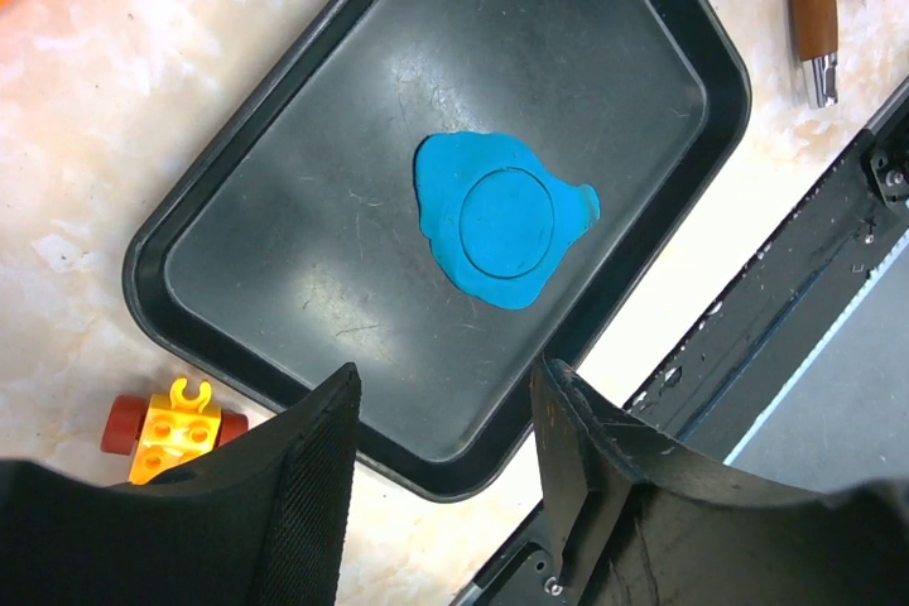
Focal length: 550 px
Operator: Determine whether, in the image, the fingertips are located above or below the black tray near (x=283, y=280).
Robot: Below.
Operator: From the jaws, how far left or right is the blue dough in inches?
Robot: Right by 1.2in.
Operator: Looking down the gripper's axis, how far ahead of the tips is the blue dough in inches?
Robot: Roughly 6.6in.
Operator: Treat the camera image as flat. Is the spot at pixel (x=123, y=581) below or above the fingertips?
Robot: Below.
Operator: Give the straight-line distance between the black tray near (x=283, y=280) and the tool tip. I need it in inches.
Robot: Roughly 6.5in.
